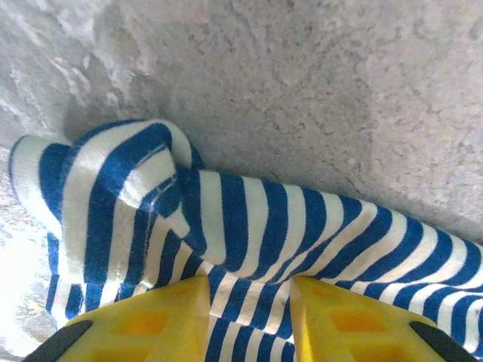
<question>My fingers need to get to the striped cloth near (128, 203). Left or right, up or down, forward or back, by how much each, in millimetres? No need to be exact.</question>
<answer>24 left, then 42 up, then 18 back</answer>
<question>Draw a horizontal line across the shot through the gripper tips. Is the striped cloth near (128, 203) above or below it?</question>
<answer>above</answer>
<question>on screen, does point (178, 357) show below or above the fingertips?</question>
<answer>below</answer>
